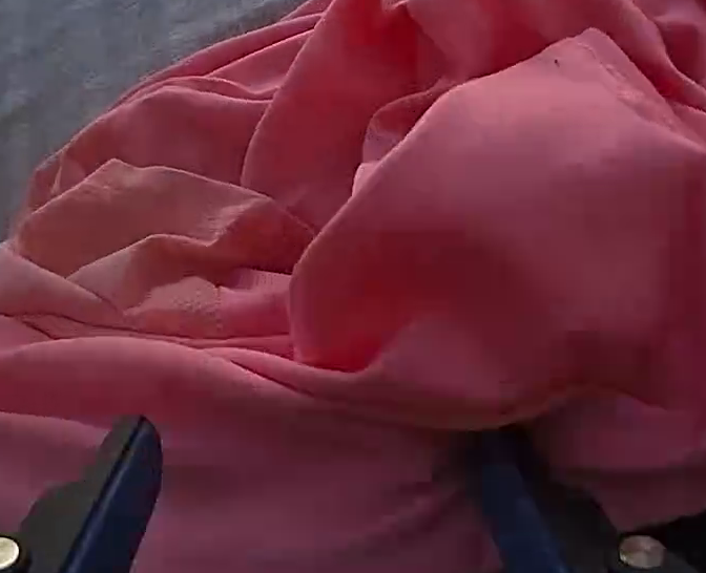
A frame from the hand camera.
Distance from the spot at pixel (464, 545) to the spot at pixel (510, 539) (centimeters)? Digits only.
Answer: 2.7
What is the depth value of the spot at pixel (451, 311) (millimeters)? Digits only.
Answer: 95
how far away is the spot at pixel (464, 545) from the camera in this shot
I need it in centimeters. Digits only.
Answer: 11.6
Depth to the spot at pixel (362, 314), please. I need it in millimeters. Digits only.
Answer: 100
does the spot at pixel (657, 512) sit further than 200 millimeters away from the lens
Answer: No
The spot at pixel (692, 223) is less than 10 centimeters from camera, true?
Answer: Yes
